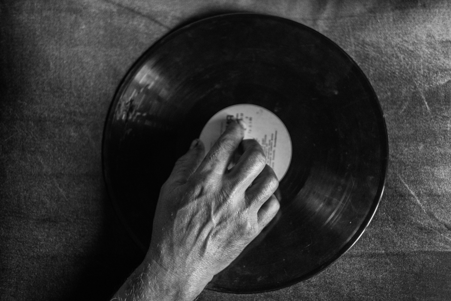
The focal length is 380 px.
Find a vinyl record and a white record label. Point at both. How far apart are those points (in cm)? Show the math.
Vinyl record: pixel (285, 92), depth ≈ 40.3 cm
White record label: pixel (255, 131), depth ≈ 40.9 cm
Offset across the image ≈ 5.1 cm
Depth offset = 40.9 - 40.3 = 0.6 cm
Total distance = √(offset across the image² + depth offset²) = √(5.1² + 0.6²) = 5.1 cm
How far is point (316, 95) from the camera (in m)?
0.397
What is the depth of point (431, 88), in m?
0.427
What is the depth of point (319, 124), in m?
0.397
